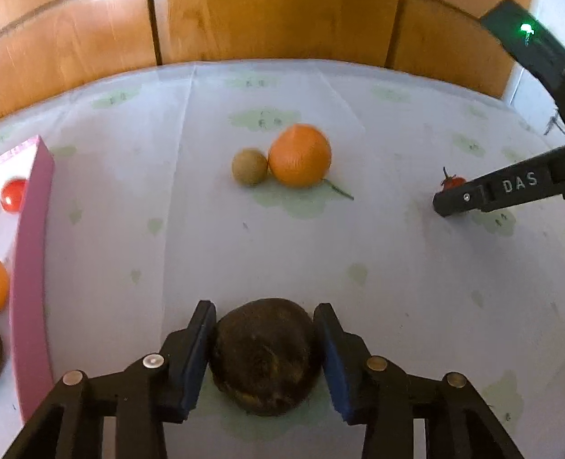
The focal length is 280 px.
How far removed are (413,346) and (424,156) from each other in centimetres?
17.9

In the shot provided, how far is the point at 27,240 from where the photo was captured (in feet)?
0.341

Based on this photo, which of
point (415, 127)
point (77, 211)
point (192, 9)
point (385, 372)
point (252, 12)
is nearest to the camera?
point (385, 372)

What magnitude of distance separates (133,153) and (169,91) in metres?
0.120

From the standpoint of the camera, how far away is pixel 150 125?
0.712ft

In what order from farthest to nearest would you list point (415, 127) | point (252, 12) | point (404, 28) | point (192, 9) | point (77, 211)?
point (404, 28), point (252, 12), point (192, 9), point (415, 127), point (77, 211)

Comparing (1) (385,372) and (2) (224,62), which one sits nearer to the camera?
(1) (385,372)

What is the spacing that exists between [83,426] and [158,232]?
4.58 inches

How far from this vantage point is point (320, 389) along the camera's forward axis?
0.337 ft

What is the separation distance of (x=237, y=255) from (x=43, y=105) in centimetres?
40.4

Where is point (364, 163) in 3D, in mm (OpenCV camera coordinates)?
(65, -52, 207)

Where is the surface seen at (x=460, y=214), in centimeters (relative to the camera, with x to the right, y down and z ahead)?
(13.9, -1.3, 18.4)

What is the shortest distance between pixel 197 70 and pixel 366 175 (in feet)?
0.872

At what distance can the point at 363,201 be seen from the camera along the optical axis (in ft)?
0.590

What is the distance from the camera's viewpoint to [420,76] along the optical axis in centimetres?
40.2

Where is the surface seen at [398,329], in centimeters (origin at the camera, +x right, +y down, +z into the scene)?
(5.9, 4.9, 12.4)

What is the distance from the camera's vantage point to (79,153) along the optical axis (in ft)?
0.617

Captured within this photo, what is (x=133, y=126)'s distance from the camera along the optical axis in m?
0.216

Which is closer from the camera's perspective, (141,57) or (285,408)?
(285,408)

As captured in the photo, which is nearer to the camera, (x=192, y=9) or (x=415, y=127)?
(x=415, y=127)

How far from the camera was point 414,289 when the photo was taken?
13.9 centimetres

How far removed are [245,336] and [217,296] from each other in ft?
0.126

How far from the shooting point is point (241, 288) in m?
0.131
